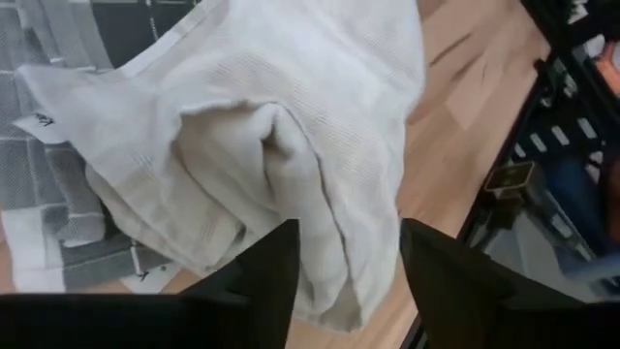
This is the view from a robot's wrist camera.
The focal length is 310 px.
<question>Which is nearest the camera out of point (467, 183) and the towel seen at (282, 145)? Answer in a sentence.</question>
<answer>Between point (467, 183) and the towel seen at (282, 145), the one closer to the camera is the towel seen at (282, 145).</answer>
<question>Does point (540, 15) lie farther from the camera than point (253, 252)? True or false?</question>
<answer>true</answer>
<question>What's the z-distance of point (244, 206) from the camera, in inches? Answer in a sentence.</question>
<answer>Point (244, 206) lies at roughly 6.0 inches from the camera.</answer>
<question>Checking: how far is point (340, 190) from my camera right now, in inches? Answer in a sentence.</question>
<answer>The z-distance from the camera to point (340, 190) is 5.7 inches.</answer>
<question>Quick one: depth of point (483, 220), in inches? Answer in a sentence.</question>
<answer>The camera sees point (483, 220) at a depth of 13.2 inches.</answer>
<question>Measure the straight-line distance from point (244, 206) to the towel seen at (282, 145). (Unit: inches) Answer in a sentence.</question>
<answer>distance from point (244, 206) to the towel seen at (282, 145) is roughly 1.6 inches</answer>
<question>Quick one: depth of point (557, 73), in inches? Answer in a sentence.</question>
<answer>The depth at point (557, 73) is 23.2 inches.</answer>
